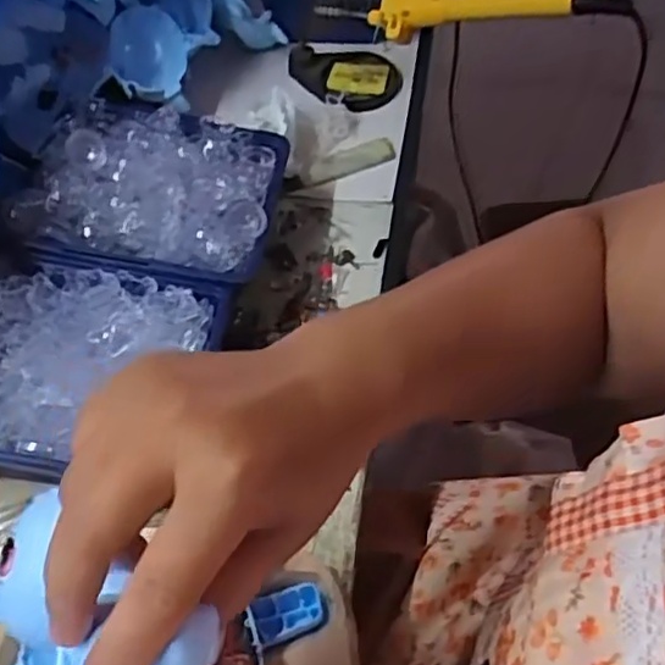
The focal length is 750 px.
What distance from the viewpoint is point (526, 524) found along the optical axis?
48.0cm

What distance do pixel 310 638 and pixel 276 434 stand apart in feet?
0.572

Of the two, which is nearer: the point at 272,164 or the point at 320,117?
the point at 272,164

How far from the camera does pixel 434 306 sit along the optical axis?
0.328m

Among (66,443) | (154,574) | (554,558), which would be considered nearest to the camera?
(154,574)

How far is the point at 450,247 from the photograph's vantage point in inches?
47.42

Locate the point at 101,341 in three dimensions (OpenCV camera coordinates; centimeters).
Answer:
(-13.4, 0.5, 42.7)

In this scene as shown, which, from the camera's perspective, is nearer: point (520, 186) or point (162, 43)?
point (162, 43)

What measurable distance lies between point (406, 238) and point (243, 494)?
2.980 feet

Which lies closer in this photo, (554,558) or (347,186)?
(554,558)

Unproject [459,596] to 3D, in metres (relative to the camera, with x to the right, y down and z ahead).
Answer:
(0.080, 0.167, 0.470)

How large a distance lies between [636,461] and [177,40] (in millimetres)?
485

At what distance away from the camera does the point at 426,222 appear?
3.567 feet

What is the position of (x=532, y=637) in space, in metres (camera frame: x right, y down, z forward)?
(0.074, 0.113, 0.277)

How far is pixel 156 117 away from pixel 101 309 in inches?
6.03

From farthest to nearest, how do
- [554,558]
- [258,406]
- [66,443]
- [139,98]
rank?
[139,98] → [66,443] → [554,558] → [258,406]

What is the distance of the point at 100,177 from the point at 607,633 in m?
0.384

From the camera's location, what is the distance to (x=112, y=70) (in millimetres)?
572

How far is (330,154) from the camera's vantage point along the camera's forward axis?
1.971 ft

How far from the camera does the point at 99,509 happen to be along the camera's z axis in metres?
0.211

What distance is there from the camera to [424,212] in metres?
1.086

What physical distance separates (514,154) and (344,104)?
3.877 ft

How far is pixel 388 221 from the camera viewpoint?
56.5 cm
